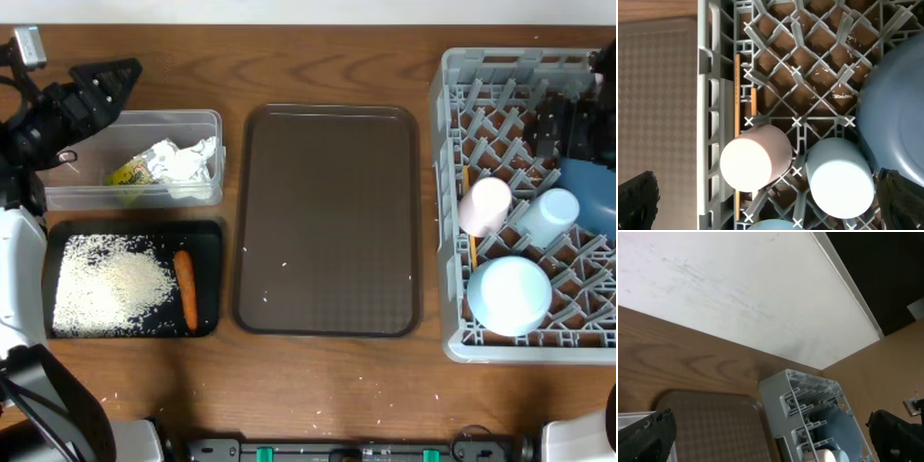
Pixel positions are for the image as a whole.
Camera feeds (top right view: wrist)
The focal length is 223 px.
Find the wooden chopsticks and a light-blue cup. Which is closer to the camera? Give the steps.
Wooden chopsticks: at (736, 95), depth ≈ 32.1 cm
Light-blue cup: at (840, 176), depth ≈ 20.5 cm
Comparison: 20.5 < 32.1
Closer: light-blue cup
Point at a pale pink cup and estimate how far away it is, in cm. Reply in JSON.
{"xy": [754, 157], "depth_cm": 22.4}
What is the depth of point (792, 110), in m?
0.31
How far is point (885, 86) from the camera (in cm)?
21.5
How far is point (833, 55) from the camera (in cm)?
30.2
